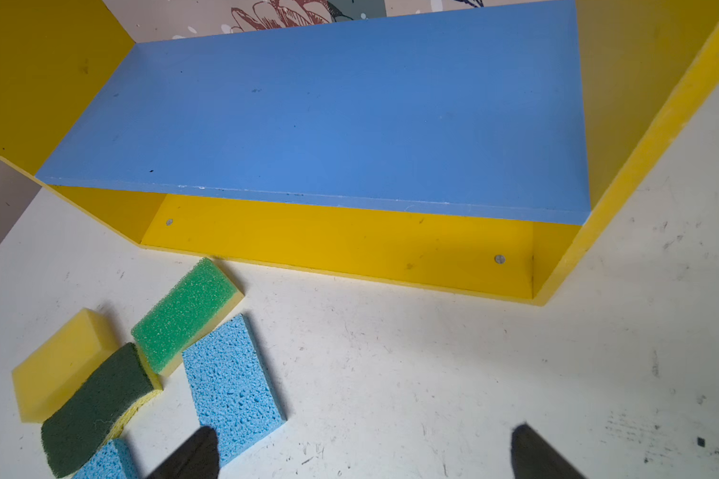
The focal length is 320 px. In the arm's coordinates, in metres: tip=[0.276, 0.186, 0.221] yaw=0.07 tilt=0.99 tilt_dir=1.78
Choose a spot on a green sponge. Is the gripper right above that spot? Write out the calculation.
Green sponge: at (203, 297)
Where the gripper would land: (413, 447)
Offset right in the image ≈ -0.226 m
Offset up in the image ≈ 0.141 m
Image right, in the arm's axes = (cos(yaw), sin(yaw)) = (cos(0.07), sin(0.07)) = (0.998, 0.070)
Image up, in the arm's axes = (-sin(yaw), cos(yaw)) = (-0.070, 0.998)
Move = offset right * image right + offset up * image up = -0.226 * (0.998, 0.070) + 0.141 * (-0.070, 0.998) = (-0.235, 0.125) m
Goal = tip + move = (0.276, 0.186) + (-0.235, 0.125) = (0.041, 0.311) m
Distance to move = sqrt((-0.235)^2 + 0.125^2) = 0.266 m
Lined up (within 0.02 m)? 0.266 >= 0.02, so no
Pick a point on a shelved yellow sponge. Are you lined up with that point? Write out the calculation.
Shelved yellow sponge: at (48, 378)
Where the gripper would land: (413, 447)
Offset right in the image ≈ -0.395 m
Offset up in the image ≈ 0.064 m
Image right, in the arm's axes = (cos(yaw), sin(yaw)) = (cos(0.07), sin(0.07)) = (0.998, 0.070)
Image up, in the arm's axes = (-sin(yaw), cos(yaw)) = (-0.070, 0.998)
Move = offset right * image right + offset up * image up = -0.395 * (0.998, 0.070) + 0.064 * (-0.070, 0.998) = (-0.399, 0.036) m
Goal = tip + move = (0.276, 0.186) + (-0.399, 0.036) = (-0.123, 0.222) m
Distance to move = sqrt((-0.399)^2 + 0.036^2) = 0.401 m
Lined up (within 0.02 m)? 0.401 >= 0.02, so no
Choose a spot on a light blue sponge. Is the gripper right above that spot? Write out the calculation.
Light blue sponge: at (231, 392)
Where the gripper would land: (413, 447)
Offset right in the image ≈ -0.174 m
Offset up in the image ≈ 0.045 m
Image right, in the arm's axes = (cos(yaw), sin(yaw)) = (cos(0.07), sin(0.07)) = (0.998, 0.070)
Image up, in the arm's axes = (-sin(yaw), cos(yaw)) = (-0.070, 0.998)
Move = offset right * image right + offset up * image up = -0.174 * (0.998, 0.070) + 0.045 * (-0.070, 0.998) = (-0.177, 0.033) m
Goal = tip + move = (0.276, 0.186) + (-0.177, 0.033) = (0.099, 0.219) m
Distance to move = sqrt((-0.177)^2 + 0.033^2) = 0.180 m
Lined up (within 0.02 m)? 0.180 >= 0.02, so no
